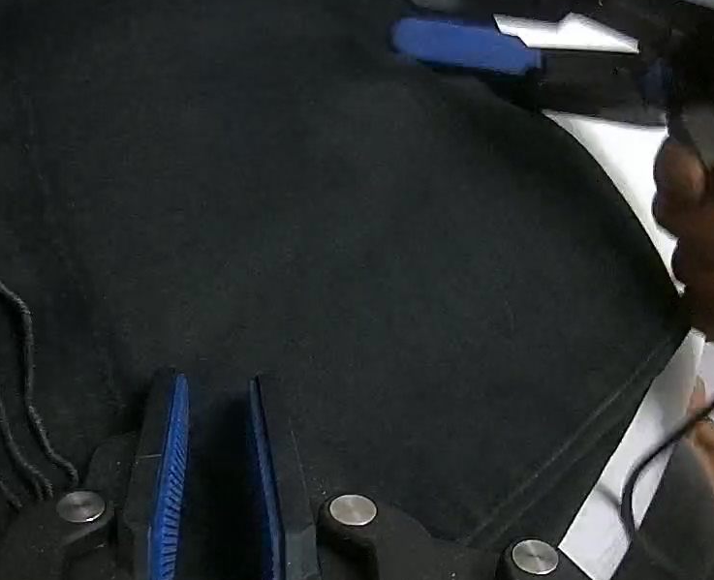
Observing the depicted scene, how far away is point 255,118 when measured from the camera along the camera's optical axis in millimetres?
141

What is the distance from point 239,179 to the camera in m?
0.134

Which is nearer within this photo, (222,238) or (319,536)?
(319,536)

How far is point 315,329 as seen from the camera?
0.454 ft

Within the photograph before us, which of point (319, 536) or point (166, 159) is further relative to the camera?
point (166, 159)

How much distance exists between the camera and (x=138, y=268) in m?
0.116

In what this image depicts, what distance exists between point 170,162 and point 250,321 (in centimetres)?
4.0

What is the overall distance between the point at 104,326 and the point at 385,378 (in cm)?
6.8

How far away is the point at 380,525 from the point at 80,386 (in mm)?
64

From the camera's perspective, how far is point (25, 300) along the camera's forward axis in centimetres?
10.1

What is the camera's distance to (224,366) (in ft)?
0.401

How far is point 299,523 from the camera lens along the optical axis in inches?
3.06

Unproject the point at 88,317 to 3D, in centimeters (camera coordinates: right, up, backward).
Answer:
(-5.2, -0.6, -10.9)

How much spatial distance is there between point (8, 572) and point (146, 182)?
0.285ft

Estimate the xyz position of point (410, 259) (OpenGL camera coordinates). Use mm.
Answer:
(14, 8, -159)

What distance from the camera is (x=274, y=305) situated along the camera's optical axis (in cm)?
13.3

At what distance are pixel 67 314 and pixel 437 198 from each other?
0.349 feet

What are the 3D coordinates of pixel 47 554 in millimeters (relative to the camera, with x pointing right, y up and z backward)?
(-36, -34, -61)

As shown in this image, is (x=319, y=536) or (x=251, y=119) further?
(x=251, y=119)

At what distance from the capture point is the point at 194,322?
12.1cm
